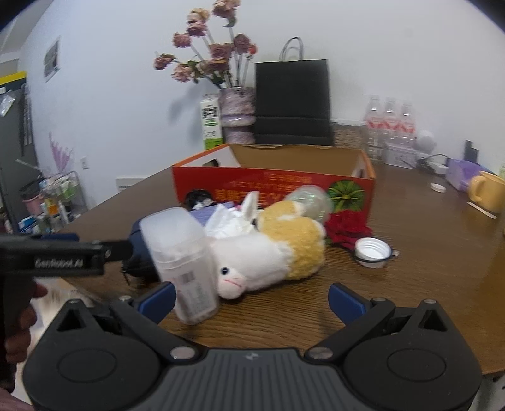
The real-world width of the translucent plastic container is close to 4.4 cm.
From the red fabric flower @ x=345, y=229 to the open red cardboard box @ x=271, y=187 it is 13.0 cm.
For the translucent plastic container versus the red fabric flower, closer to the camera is the translucent plastic container.
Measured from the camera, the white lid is 24.2 cm away.
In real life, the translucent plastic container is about 10.2 cm long.
